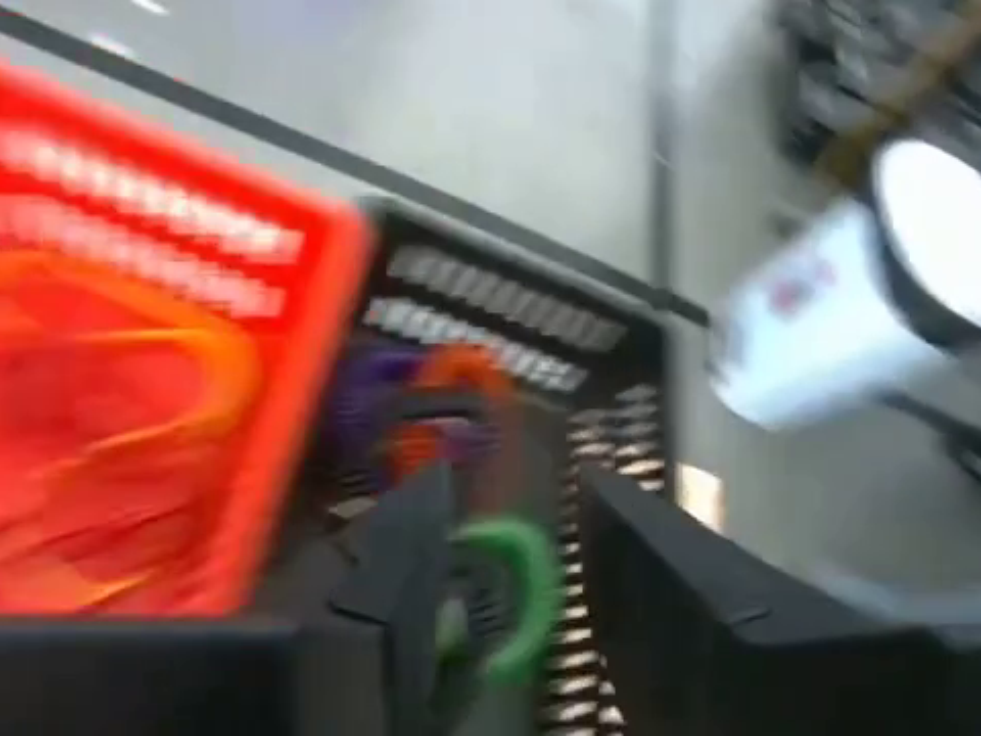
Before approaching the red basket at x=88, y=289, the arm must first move 12.4 centimeters left and 0.9 centimeters up.
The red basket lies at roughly 19.9 centimeters from the camera.
